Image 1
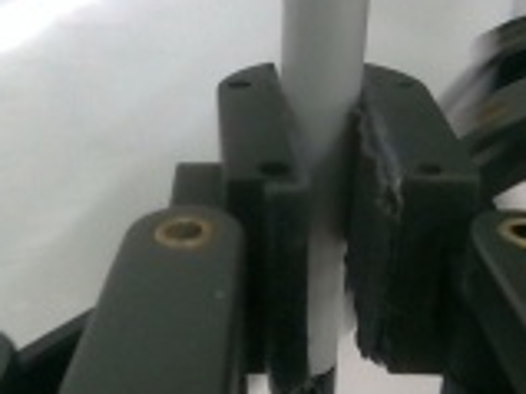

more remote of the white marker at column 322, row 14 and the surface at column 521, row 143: The surface at column 521, row 143.
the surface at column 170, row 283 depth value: 0.071 m.
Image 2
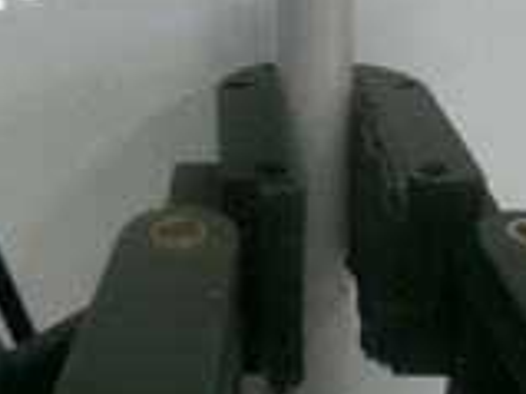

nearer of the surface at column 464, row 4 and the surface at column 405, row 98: The surface at column 405, row 98.
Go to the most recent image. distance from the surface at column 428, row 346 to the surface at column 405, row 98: 0.034 m.
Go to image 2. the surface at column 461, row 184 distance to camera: 0.078 m.
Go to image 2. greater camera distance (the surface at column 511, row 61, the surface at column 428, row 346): The surface at column 511, row 61.
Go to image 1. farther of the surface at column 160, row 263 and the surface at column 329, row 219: The surface at column 329, row 219.
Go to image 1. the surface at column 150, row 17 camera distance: 0.345 m.
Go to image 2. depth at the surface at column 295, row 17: 0.097 m.
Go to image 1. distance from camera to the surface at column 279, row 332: 0.090 m.
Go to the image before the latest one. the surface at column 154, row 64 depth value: 0.327 m.
